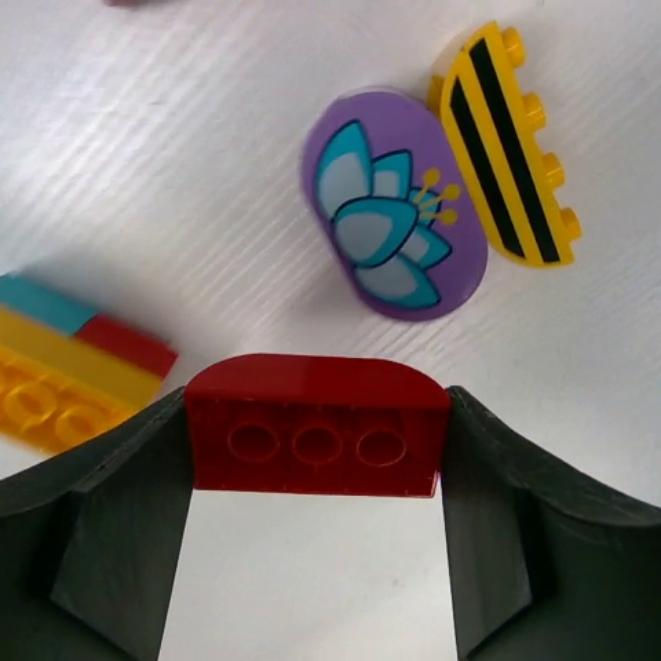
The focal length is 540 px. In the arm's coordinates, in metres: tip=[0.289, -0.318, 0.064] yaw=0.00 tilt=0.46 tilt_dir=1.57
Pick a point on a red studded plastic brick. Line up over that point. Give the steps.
Red studded plastic brick: pixel (313, 441)
Where the gripper would land: (312, 400)
Error right in the picture ≈ 0.001 m
Error up in the picture ≈ 0.002 m
Picture right, in the arm's axes = (cos(yaw), sin(yaw)) = (cos(0.00), sin(0.00)) = (1.000, 0.000)
Picture up, in the arm's axes = (-sin(yaw), cos(yaw)) = (0.000, 1.000)
Move = error right × picture right + error up × picture up = 0.001 × (1.000, 0.000) + 0.002 × (0.000, 1.000) = (0.001, 0.002) m
New position = tip + move = (0.289, -0.318) + (0.001, 0.002) = (0.290, -0.316) m
Distance to move = √(0.001² + 0.002²) = 0.002 m
Lined up before moving (within 0.02 m)? 0.002 < 0.02, so yes
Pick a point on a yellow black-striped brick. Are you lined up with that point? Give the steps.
Yellow black-striped brick: pixel (506, 145)
Where the gripper would land: (312, 400)
Error right in the picture ≈ 0.047 m
Error up in the picture ≈ 0.066 m
Picture right, in the arm's axes = (cos(yaw), sin(yaw)) = (cos(0.00), sin(0.00)) = (1.000, 0.000)
Picture up, in the arm's axes = (-sin(yaw), cos(yaw)) = (0.000, 1.000)
Move = error right × picture right + error up × picture up = 0.047 × (1.000, 0.000) + 0.066 × (0.000, 1.000) = (0.047, 0.066) m
New position = tip + move = (0.289, -0.318) + (0.047, 0.066) = (0.336, -0.252) m
Distance to move = √(0.047² + 0.066²) = 0.081 m
Lined up (within 0.02 m)? 0.081 ≥ 0.02, so no
